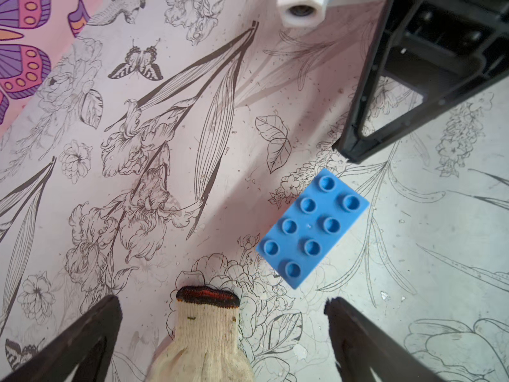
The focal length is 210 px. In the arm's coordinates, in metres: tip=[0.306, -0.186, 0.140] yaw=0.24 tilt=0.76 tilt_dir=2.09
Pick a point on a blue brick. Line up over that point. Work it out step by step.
Blue brick: pixel (327, 208)
Where the gripper would land: (259, 273)
Offset right in the image ≈ 0.053 m
Offset up in the image ≈ 0.046 m
Image right, in the arm's axes = (cos(yaw), sin(yaw)) = (cos(0.24), sin(0.24)) = (0.971, 0.238)
Image up, in the arm's axes = (-sin(yaw), cos(yaw)) = (-0.238, 0.971)
Move = offset right × image right + offset up × image up = 0.053 × (0.971, 0.238) + 0.046 × (-0.238, 0.971) = (0.041, 0.057) m
New position = tip + move = (0.306, -0.186) + (0.041, 0.057) = (0.347, -0.129) m
Length of the move = √(0.041² + 0.057²) = 0.070 m
Lined up before the move (within 0.02 m)? 0.070 ≥ 0.02, so no
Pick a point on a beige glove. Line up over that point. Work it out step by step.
Beige glove: pixel (202, 357)
Where the gripper would land: (259, 273)
Offset right in the image ≈ -0.058 m
Offset up in the image ≈ -0.072 m
Image right, in the arm's axes = (cos(yaw), sin(yaw)) = (cos(0.24), sin(0.24)) = (0.971, 0.238)
Image up, in the arm's axes = (-sin(yaw), cos(yaw)) = (-0.238, 0.971)
Move = offset right × image right + offset up × image up = -0.058 × (0.971, 0.238) + (-0.072) × (-0.238, 0.971) = (-0.039, -0.084) m
New position = tip + move = (0.306, -0.186) + (-0.039, -0.084) = (0.267, -0.270) m
Length of the move = √((-0.039)² + (-0.084)²) = 0.093 m
Lined up before the move (within 0.02 m)? 0.093 ≥ 0.02, so no
